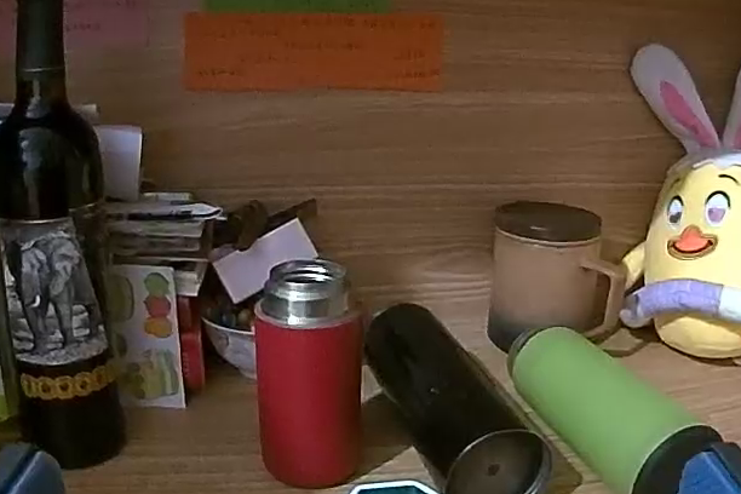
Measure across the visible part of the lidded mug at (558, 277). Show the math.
Real size ~ 10.5 cm
Endpoints: (492, 274), (620, 280)
Size in the image = sqrt((620 - 492)**2 + (280 - 274)**2) = 128 px
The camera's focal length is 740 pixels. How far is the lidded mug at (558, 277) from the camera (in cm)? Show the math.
Distance from the camera = focal length * real size / size in the image = 740 * 10.5 / 128 = 60.7 cm
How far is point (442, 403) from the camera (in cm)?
42.1
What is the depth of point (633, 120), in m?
0.654
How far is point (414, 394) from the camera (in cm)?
44.9
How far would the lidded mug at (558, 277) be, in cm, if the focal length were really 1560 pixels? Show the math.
Distance from the camera = focal length * real size / size in the image = 1560 * 10.5 / 128 = 128.0 cm
